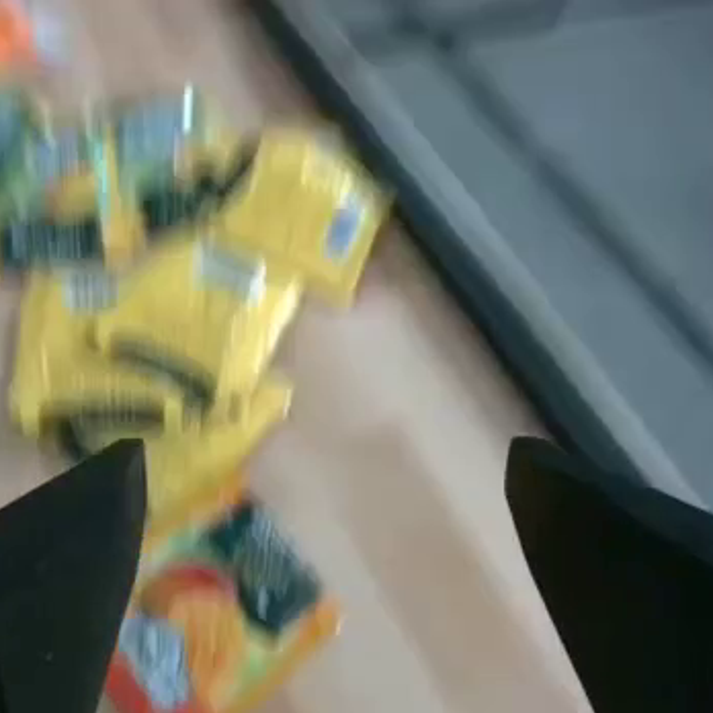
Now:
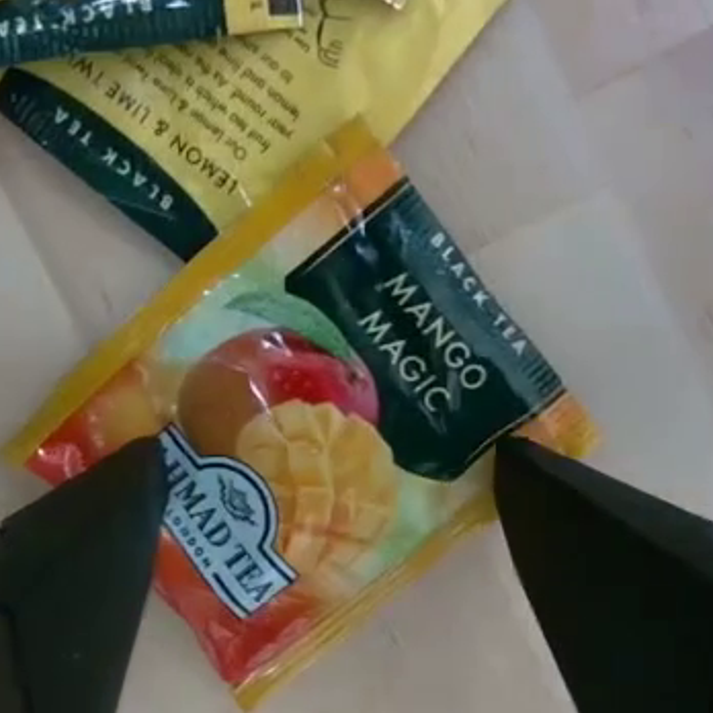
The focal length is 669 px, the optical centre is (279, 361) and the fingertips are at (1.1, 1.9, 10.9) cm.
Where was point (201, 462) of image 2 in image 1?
[147, 623]
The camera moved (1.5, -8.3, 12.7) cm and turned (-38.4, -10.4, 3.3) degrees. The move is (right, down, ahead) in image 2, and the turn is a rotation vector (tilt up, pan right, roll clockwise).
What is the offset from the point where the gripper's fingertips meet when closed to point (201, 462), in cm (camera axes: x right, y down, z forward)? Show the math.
Same point in image 1: (147, 623)
Lens distortion: small
Corrected for the turn = (147, 623) rotated by (38.4, 10.4, -3.3) degrees = (278, 158)
Disparity in y = 158 - 462 = -304 px
Pixels from centre = 158 - 361 = -203 px
Depth = (focal length × move down - pixels from centre × move ahead) / disparity = (669 × (-8.3) - (-203) × 12.7) / (-304) = (-5552.7 - (-2578.1)) / (-304) = -2974.6 / (-304) = 9.8 cm
Right of the camera = (x - centre x) × depth / focal length = (201 - 279) × 9.8 / 669 = -1.1 cm
Down from the camera = (y - centre y) × depth / focal length = (462 - 361) × 9.8 / 669 = 1.5 cm
From the fingertips = (right, down, depth) - fingertips = (-1.1, 1.5, 9.8) - (1.1, 1.9, 10.9) = (-2.2, -0.4, -1.1) cm
If I closed now, would that point be between the fingertips? maybe
